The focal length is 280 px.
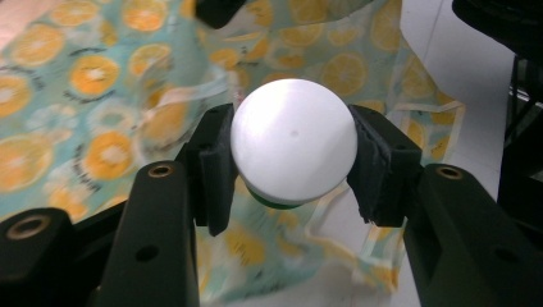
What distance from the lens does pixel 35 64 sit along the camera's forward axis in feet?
0.896

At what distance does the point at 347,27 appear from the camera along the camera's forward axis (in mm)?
289

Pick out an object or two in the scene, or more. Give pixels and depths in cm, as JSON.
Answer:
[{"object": "bag", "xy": [76, 101], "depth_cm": 27.2}, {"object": "bottle", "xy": [292, 147], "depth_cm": 9.5}]

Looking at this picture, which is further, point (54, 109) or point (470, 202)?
point (54, 109)

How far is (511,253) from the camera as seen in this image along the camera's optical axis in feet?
0.175

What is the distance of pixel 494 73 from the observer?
1.111 ft

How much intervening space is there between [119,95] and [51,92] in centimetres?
6.3

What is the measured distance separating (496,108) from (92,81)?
44.6 cm

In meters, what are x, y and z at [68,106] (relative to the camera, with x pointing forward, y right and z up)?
(0.268, -0.198, 0.046)

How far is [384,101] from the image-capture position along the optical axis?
276 mm

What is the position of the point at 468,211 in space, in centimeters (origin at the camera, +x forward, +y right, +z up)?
(6.3, 4.5, -1.3)

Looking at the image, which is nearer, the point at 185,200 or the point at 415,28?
the point at 185,200

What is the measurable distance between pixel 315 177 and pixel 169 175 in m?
0.047

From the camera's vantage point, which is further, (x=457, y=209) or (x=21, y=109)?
(x=21, y=109)

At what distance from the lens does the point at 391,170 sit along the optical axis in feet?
0.266

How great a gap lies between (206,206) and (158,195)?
0.062 feet

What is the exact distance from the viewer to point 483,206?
0.213 ft

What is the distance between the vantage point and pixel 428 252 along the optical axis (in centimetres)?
7.3
